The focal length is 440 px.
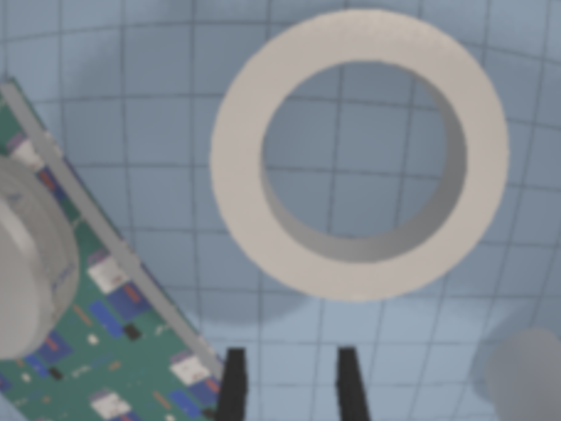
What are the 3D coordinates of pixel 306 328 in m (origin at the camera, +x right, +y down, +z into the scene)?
(0.012, 0.057, 0.205)

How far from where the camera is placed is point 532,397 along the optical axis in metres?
0.16

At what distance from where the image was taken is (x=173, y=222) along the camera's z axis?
7.37 inches

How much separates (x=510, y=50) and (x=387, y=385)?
177mm

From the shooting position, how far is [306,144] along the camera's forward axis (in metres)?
0.17

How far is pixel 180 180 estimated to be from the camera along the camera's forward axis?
0.592 feet

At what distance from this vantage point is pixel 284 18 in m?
0.16

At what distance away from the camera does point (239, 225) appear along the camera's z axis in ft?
0.53

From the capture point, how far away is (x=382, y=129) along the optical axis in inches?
6.74

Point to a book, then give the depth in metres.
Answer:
[114, 323], 0.187 metres

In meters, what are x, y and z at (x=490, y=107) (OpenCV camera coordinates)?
(0.075, -0.038, 0.143)

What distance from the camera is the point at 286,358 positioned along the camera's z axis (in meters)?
0.21
